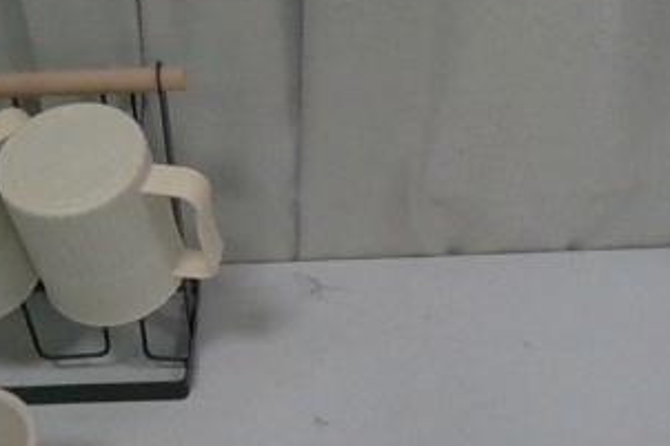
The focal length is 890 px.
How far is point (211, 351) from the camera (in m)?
0.550
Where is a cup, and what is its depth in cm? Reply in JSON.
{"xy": [83, 185], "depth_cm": 41.3}
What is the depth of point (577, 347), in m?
0.546
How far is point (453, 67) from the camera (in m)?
0.541
